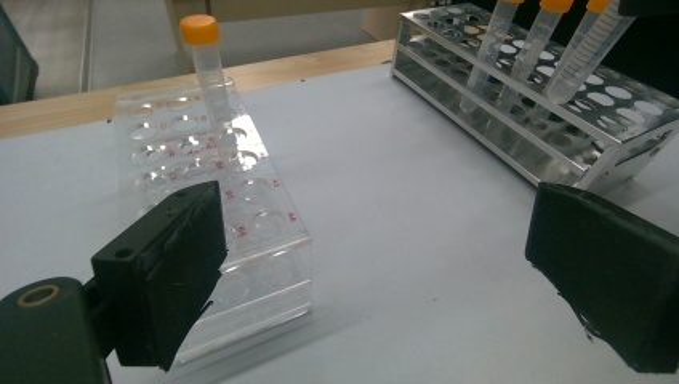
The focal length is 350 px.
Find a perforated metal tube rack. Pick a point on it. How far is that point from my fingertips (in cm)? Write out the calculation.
Where the fingertips would meet: at (370, 198), depth ≈ 11.2 cm
Perforated metal tube rack: at (583, 143), depth ≈ 25.5 cm
Forward = object depth - fingertip depth = 25.5 - 11.2 = 14.3 cm
Right of the fingertips ≈ 17.1 cm
Down from the fingertips ≈ -3.8 cm
Distance = sqrt(forward^2 + right^2 + down^2) = sqrt(14.3^2 + 17.1^2 + (-3.8)^2) = 22.6 cm
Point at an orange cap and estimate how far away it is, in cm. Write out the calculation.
Position in the image: (199, 26)
Edges: (181, 29), (218, 29)
Size in the image = 218 - 181 = 37 px
Physical size ≈ 2.0 cm
Depth = focal length * physical size / size in the image = 350 * 2.0 / 37 = 18.9 cm
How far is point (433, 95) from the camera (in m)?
0.364
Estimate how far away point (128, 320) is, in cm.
6.4
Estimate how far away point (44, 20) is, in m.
2.142
